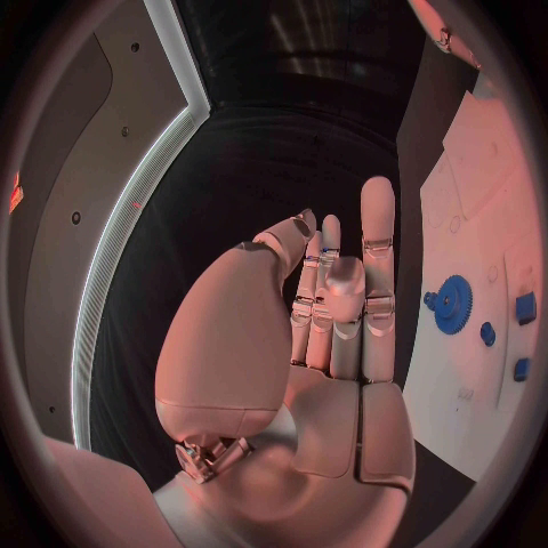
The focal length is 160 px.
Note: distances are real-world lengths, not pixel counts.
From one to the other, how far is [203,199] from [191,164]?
1.254 ft

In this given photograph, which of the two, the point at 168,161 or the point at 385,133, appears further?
the point at 168,161

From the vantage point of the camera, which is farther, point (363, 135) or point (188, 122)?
point (188, 122)

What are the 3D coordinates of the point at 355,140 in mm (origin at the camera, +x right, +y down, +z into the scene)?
(437, -592, 679)

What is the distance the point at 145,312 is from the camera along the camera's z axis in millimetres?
697

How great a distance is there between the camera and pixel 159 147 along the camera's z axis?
2.908 ft

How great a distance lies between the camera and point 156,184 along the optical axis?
98.2 cm

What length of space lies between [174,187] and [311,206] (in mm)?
941

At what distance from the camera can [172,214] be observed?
82.3 centimetres

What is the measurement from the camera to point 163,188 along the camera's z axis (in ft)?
3.071

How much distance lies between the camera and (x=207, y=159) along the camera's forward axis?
88.6cm

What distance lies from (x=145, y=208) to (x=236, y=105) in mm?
1012

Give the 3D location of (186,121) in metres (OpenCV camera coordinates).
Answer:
(-0.789, -1.080, 0.987)

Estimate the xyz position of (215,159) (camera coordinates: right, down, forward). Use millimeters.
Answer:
(-394, -597, 861)

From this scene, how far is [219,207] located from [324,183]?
1.696ft

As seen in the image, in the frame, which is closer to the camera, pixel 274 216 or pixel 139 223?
pixel 274 216

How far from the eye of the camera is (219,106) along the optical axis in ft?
3.459

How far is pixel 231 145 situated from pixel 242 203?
0.451 m

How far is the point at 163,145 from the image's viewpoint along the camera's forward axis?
912mm

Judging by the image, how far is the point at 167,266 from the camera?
0.730 metres

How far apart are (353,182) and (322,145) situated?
10.00 inches
